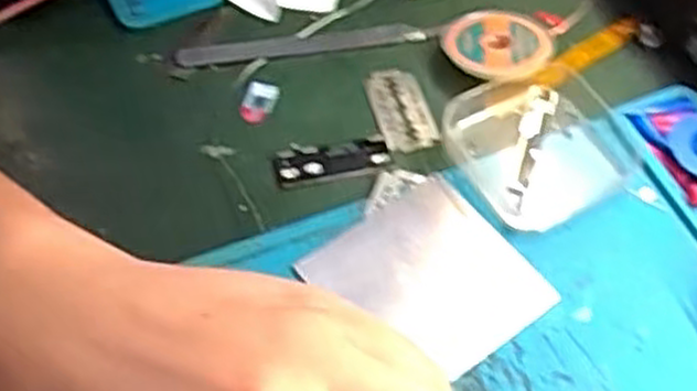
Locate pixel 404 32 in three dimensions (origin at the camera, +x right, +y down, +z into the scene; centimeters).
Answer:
(2.5, -7.1, 37.3)

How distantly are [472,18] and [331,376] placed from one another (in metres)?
0.212

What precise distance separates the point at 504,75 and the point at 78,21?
0.588 ft

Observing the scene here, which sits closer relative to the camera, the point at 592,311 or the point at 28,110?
the point at 592,311

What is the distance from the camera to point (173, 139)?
343 mm

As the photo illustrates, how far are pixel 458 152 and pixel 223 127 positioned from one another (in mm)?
93

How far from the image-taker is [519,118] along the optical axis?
34.4cm

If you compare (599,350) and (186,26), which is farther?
(186,26)

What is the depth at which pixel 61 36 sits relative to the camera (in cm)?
37.3

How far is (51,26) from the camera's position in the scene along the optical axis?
14.78 inches

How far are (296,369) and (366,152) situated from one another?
0.484ft

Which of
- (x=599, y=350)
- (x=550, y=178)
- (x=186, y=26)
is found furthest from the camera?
(x=186, y=26)

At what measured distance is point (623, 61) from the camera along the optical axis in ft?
1.198

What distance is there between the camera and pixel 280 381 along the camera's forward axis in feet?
0.655

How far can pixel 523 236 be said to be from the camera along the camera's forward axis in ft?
1.034

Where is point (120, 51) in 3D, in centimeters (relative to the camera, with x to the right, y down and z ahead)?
(-9.3, -5.9, 36.8)

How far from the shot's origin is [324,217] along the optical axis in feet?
1.049

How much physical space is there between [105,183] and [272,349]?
15.7 cm

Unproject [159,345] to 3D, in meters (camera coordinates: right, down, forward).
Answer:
(-0.044, 0.036, 0.210)

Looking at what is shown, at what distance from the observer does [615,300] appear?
300 mm

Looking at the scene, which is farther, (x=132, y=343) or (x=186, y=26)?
(x=186, y=26)

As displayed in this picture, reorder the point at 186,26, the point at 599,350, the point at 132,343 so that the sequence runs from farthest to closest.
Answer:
1. the point at 186,26
2. the point at 599,350
3. the point at 132,343

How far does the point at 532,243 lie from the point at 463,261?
0.091 feet
